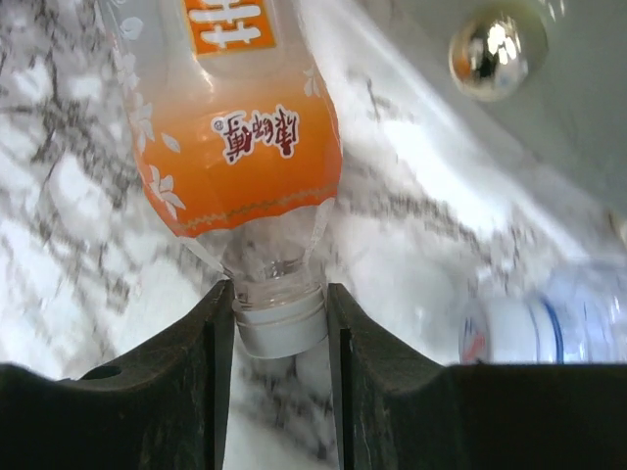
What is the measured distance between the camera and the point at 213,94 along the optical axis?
0.359ft

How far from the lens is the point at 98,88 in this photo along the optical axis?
6.94 inches

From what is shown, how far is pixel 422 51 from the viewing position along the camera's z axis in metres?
0.171

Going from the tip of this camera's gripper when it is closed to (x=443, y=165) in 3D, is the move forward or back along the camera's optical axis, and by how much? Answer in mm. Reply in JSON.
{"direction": "forward", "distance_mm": 19}

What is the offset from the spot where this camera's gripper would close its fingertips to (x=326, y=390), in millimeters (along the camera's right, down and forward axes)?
(16, 41, 15)

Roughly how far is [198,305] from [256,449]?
0.079m

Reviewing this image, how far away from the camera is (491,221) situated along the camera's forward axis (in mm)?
165

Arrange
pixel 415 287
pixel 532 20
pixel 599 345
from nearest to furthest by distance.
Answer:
1. pixel 532 20
2. pixel 599 345
3. pixel 415 287

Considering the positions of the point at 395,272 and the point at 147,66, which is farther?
the point at 395,272

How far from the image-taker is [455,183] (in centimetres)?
16.7

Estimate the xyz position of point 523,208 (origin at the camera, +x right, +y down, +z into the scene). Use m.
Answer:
(0.081, -0.010, 0.165)

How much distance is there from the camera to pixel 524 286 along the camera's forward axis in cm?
16.3

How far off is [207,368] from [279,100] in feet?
0.233

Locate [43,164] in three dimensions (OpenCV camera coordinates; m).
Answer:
(-0.114, -0.030, 0.175)

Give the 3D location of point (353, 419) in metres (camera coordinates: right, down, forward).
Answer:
(0.008, 0.038, 0.088)

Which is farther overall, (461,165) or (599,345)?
(461,165)

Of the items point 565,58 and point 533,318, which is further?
point 565,58

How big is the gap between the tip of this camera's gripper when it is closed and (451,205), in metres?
0.074

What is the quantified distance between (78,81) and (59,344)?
110 mm

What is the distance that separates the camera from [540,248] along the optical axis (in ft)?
0.537

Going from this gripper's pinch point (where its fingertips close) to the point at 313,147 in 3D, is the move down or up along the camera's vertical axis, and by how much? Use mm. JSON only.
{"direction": "up", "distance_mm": 44}

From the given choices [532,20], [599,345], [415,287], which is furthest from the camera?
[415,287]

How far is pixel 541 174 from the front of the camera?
16.5cm

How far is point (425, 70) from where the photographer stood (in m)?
0.170

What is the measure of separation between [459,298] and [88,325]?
0.487 ft

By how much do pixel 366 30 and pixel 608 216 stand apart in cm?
11.8

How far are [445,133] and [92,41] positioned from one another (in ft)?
0.501
